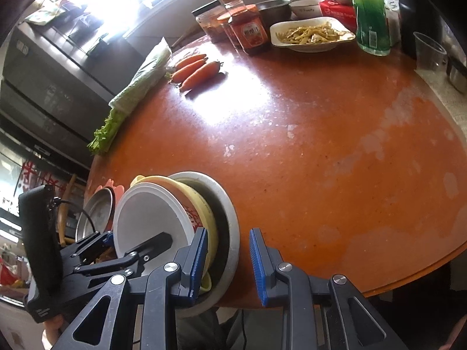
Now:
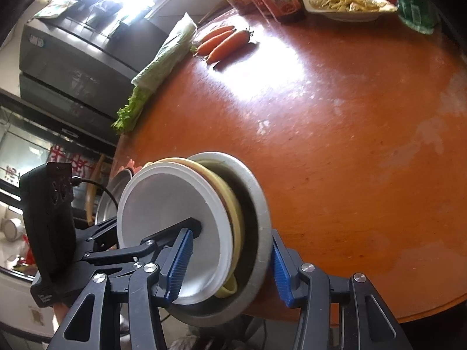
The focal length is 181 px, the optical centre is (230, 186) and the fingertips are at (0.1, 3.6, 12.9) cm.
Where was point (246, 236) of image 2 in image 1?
[219, 241]
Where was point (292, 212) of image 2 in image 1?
[254, 217]
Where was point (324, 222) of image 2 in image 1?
[281, 223]
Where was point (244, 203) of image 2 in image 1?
[217, 213]
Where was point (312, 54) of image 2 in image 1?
[273, 85]
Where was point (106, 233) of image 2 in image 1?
[88, 249]
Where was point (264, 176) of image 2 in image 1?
[230, 190]
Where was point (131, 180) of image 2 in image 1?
[122, 196]
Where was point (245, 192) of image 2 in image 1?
[218, 203]
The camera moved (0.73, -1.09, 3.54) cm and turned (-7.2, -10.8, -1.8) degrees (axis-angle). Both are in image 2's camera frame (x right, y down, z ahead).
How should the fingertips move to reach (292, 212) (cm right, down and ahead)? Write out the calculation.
Same point in image 1: (254, 217)
Lens distortion: small
Without the rotation = (254, 217) rotated by (7.2, 10.8, 1.8) degrees = (289, 196)
Disparity in y = 196 - 212 = -16 px
Pixels from centre = 196 - 186 = 10 px
Depth = (focal length × move down - pixels from centre × move ahead) / disparity = (181 × (-1.09) - 10 × 3.54) / (-16) = (-197.29 - 35.4) / (-16) = -232.69 / (-16) = 14.5 cm
Right of the camera ≈ 5.2 cm
Down from the camera ≈ 2.2 cm
Offset = (right, down, depth) - fingertips = (5.2, 2.2, 14.5) - (0.1, 3.6, 12.9) = (5.1, -1.4, 1.6) cm
Would closing now pinch that exact spot? no
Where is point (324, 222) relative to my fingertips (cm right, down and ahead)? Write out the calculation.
Same point in image 1: (281, 223)
Lens distortion: too large to triangulate
Estimated depth ≈ 12.1 cm
Right of the camera ≈ 7.1 cm
Down from the camera ≈ 2.8 cm
Offset = (right, down, depth) - fingertips = (7.1, 2.8, 12.1) - (0.1, 3.6, 12.9) = (7.0, -0.8, -0.8) cm
Would closing now pinch that exact spot? no
